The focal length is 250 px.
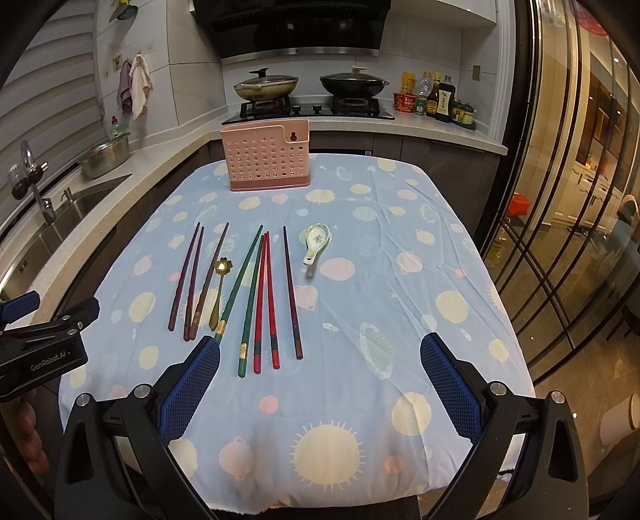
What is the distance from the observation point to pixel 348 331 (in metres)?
0.280

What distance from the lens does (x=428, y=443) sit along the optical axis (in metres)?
0.180

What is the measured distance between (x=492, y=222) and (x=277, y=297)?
1.269 meters

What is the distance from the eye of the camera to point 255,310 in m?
0.302

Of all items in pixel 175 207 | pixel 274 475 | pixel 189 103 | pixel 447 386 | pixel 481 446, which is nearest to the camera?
pixel 481 446

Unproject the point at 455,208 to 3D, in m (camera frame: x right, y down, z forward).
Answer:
(0.659, -0.300, 1.074)

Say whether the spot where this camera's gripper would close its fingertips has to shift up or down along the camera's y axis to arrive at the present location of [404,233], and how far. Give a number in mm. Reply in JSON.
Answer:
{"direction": "up", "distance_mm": 97}

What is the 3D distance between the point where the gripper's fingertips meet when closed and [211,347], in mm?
58

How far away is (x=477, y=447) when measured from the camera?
0.142 ft

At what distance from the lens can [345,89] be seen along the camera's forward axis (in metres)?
0.907

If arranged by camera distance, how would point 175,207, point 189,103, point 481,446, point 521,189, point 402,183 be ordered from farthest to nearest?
point 521,189, point 189,103, point 402,183, point 175,207, point 481,446

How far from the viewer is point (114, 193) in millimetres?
472

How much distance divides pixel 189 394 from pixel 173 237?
41.7 cm

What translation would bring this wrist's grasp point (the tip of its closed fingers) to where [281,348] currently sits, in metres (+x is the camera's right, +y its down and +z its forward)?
(-0.046, 0.052, 0.136)

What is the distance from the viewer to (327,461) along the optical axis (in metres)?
0.176

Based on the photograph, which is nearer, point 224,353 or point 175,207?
point 224,353

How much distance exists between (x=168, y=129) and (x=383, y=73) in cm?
118.4

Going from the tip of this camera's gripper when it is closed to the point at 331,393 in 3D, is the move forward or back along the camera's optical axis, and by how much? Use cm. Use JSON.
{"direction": "forward", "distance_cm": 9.8}

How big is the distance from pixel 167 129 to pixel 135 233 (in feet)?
2.015

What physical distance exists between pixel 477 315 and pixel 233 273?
0.352m

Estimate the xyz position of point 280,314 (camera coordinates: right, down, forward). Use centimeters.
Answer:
(-5.0, 5.5, 29.8)

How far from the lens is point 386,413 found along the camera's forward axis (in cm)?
20.9

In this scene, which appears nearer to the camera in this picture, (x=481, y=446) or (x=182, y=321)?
(x=481, y=446)

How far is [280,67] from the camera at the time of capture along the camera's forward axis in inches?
42.01

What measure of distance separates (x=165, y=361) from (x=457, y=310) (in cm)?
38.1

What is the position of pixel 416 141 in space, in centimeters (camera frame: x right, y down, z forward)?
(38.5, -51.8, 85.7)

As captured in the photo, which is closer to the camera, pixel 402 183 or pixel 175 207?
pixel 175 207
